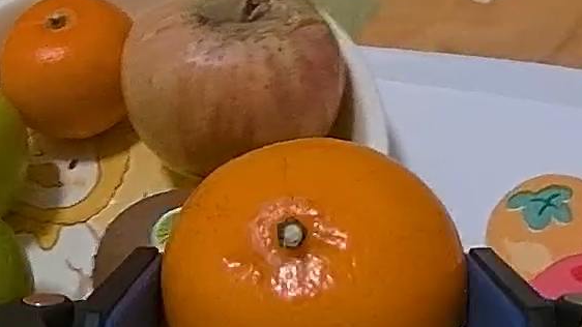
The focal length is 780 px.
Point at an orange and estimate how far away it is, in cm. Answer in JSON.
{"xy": [310, 285], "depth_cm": 11.5}
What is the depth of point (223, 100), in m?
0.225
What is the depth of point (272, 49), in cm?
23.0
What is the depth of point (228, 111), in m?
0.226
